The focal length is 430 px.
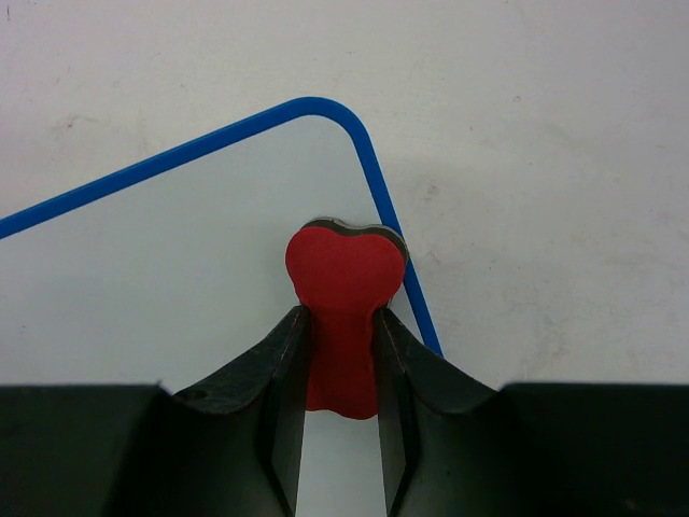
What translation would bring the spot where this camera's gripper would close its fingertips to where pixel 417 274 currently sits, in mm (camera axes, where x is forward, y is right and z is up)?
(120, 50, 8)

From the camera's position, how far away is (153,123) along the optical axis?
316 mm

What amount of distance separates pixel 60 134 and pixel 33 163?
0.097 ft

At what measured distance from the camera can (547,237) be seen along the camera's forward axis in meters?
0.267

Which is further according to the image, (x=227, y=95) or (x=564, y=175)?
(x=227, y=95)

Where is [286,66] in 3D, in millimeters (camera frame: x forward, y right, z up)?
(317, -42, 143)

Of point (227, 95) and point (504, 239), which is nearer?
point (504, 239)

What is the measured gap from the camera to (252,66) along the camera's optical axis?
1.050ft

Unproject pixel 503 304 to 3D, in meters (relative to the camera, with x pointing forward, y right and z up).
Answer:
(0.259, 0.099, -0.029)

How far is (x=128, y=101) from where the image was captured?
32.4 cm

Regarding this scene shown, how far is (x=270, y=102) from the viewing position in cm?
31.1

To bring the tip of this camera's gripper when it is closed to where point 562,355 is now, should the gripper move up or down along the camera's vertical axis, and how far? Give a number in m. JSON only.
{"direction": "down", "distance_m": 0.040}

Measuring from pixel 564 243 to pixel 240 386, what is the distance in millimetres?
247

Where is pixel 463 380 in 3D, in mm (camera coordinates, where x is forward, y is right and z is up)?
(81, 23, -24)

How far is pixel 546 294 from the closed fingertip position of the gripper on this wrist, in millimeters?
168

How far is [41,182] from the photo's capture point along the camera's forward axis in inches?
12.35

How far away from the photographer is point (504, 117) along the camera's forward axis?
29.0 cm

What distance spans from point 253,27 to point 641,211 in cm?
30.6

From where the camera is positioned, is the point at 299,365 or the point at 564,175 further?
the point at 564,175

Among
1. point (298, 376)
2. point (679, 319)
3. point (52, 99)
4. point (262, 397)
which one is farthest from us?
point (52, 99)

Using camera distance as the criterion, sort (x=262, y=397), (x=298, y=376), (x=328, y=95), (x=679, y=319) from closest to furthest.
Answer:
(x=262, y=397), (x=298, y=376), (x=679, y=319), (x=328, y=95)

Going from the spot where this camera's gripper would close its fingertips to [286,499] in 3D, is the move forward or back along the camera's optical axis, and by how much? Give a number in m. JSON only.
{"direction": "back", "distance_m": 0.060}

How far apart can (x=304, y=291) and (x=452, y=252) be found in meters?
0.156

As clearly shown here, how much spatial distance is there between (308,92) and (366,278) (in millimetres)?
219

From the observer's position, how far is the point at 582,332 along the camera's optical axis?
25.1 cm

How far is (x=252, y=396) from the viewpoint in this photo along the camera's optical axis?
2.75 inches

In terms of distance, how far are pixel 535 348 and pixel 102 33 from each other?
40.1 cm
